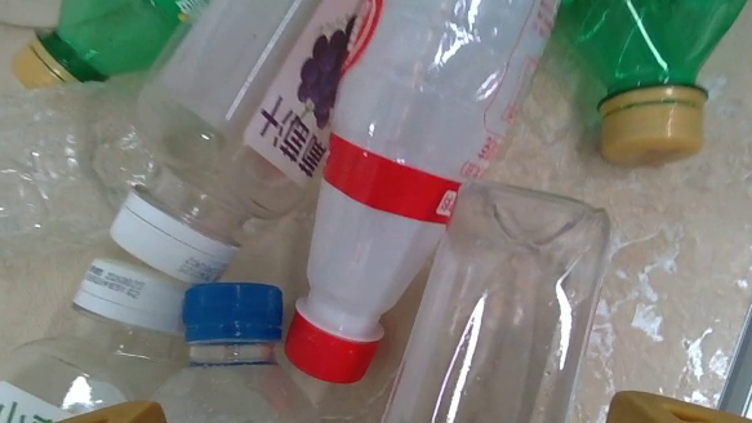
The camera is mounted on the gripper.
The yellow cap at column 654, row 124, as compared with the white cap at column 164, row 243, is found further to the right in the image.
the on-screen vertical direction for getting the white cap at column 164, row 243 to the yellow cap at column 654, row 124 is up
Considering only the image's vertical axis, the way the white cap at column 164, row 243 lies from the blue cap at column 237, row 311 is up.
Carrying the blue cap at column 237, row 311 to the yellow cap at column 654, row 124 means a horizontal move to the right in the frame.
